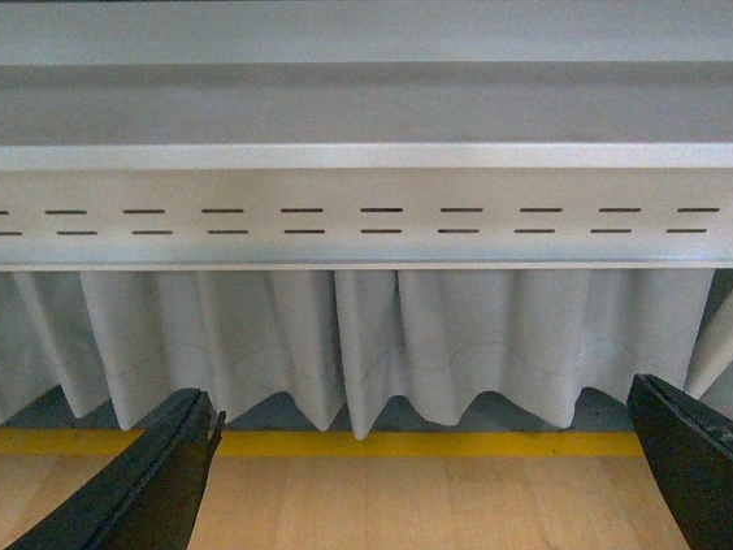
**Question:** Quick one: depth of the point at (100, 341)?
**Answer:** approx. 68.3 cm

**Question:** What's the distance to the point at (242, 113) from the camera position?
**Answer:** approx. 45.0 cm

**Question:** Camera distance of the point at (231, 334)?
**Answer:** approx. 71.5 cm

